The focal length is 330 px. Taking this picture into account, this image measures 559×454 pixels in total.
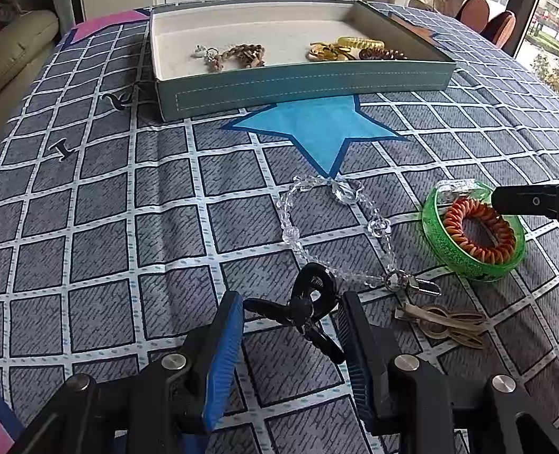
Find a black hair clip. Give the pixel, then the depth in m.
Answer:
[307,310], 0.118 m

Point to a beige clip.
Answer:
(442,321)

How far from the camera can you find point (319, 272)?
4.77 inches

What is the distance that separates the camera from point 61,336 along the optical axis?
13.2 centimetres

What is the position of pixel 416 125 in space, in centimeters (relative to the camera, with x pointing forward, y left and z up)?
(24.9, -11.5, 8.5)

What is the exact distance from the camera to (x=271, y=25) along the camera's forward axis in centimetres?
36.3

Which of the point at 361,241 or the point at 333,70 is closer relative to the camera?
the point at 361,241

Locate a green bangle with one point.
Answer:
(473, 263)

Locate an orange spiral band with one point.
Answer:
(479,225)

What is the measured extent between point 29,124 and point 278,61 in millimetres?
250

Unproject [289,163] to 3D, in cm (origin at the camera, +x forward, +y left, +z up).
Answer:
(20.9, -0.6, 4.1)

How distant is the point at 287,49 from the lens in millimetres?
313

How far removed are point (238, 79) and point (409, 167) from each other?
0.454 ft

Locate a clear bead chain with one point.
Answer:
[341,225]

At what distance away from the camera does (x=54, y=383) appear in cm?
11.7

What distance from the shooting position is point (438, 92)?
0.30m

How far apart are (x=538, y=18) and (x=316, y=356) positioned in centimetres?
152.7

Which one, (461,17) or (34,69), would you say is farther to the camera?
(461,17)

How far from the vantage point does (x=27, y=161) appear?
0.20 m

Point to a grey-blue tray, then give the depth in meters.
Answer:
[304, 88], 0.246 meters

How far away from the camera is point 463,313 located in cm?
15.1

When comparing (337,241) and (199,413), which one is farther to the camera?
(337,241)

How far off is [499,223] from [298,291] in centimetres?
15.0
